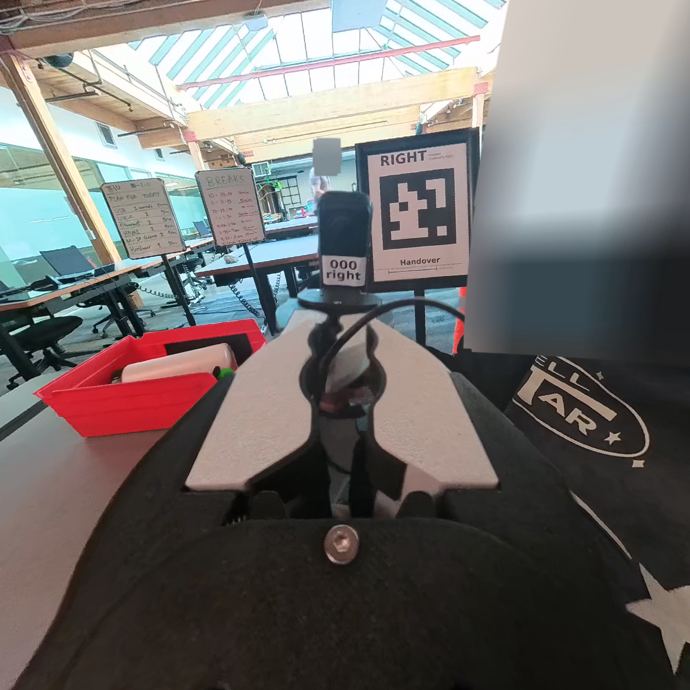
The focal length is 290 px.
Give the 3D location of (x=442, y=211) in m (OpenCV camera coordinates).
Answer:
(0.201, -0.275, 0.595)

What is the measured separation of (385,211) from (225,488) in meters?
0.638

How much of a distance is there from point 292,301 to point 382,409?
0.612 feet

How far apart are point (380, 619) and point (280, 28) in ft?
21.299

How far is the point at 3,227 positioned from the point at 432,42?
7045mm

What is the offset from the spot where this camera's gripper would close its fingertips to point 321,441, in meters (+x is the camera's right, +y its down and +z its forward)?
(-0.031, 0.142, 0.251)

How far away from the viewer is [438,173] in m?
0.591

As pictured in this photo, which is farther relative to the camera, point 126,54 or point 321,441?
point 126,54

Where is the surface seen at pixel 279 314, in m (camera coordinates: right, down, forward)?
(-0.050, -0.023, 0.218)

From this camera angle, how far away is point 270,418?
78mm

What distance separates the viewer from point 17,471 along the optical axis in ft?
1.443

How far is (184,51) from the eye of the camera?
4588 mm

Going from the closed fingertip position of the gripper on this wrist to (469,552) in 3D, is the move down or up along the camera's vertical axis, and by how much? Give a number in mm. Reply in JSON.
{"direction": "down", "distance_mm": 44}

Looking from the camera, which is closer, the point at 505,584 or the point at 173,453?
the point at 505,584

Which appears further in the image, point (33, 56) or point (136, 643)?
point (33, 56)

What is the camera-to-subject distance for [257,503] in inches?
2.30

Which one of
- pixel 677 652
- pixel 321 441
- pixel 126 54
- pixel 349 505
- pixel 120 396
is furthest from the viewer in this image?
pixel 126 54

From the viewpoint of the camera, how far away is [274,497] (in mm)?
60

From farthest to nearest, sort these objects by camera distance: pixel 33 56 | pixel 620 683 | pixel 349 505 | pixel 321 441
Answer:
pixel 33 56 → pixel 321 441 → pixel 349 505 → pixel 620 683

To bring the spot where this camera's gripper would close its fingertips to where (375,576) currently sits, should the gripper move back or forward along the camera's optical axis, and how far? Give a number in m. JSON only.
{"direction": "back", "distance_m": 0.098}

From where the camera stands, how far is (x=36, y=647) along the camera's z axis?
0.783 feet

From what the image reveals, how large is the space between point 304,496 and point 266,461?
0.294 meters

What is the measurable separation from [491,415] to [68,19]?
5269 millimetres

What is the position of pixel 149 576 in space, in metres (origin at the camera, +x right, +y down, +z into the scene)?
(-0.031, 0.037, 0.046)

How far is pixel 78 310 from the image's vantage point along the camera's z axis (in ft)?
15.035

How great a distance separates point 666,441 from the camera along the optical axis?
193 mm

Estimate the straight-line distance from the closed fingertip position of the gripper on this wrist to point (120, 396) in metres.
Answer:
0.453
